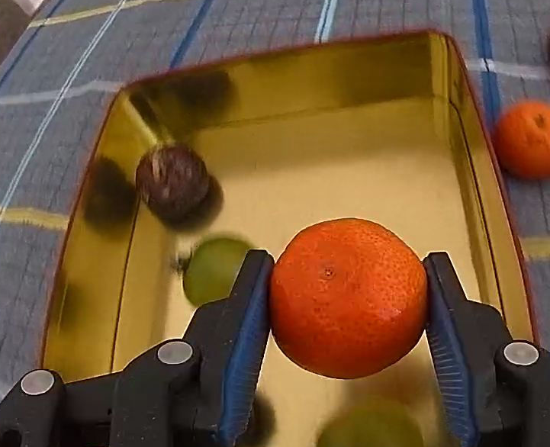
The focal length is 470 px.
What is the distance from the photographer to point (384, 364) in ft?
0.330

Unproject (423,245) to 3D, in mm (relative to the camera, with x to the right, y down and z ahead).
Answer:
(64, 10, 197)

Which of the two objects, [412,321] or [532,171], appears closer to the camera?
[412,321]

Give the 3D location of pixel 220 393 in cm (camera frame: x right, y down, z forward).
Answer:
(-1.0, 2.8, 7.4)

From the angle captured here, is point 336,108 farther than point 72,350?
Yes

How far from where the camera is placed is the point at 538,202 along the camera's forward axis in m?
0.187

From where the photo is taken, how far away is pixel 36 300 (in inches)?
9.61

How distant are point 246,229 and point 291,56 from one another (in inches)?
3.36

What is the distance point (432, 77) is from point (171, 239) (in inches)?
6.09

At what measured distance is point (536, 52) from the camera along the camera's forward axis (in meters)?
0.227

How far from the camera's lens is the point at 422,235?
7.84 inches

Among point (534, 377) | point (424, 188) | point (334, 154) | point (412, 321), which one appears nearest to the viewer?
point (534, 377)

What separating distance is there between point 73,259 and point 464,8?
266 mm

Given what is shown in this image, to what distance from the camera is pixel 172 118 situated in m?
0.249

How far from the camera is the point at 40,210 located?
0.909 ft

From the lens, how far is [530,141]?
17.6cm

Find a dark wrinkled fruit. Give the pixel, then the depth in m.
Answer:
(173,181), 0.226 m

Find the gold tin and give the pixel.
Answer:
(470, 115)

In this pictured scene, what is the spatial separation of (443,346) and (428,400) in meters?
0.092
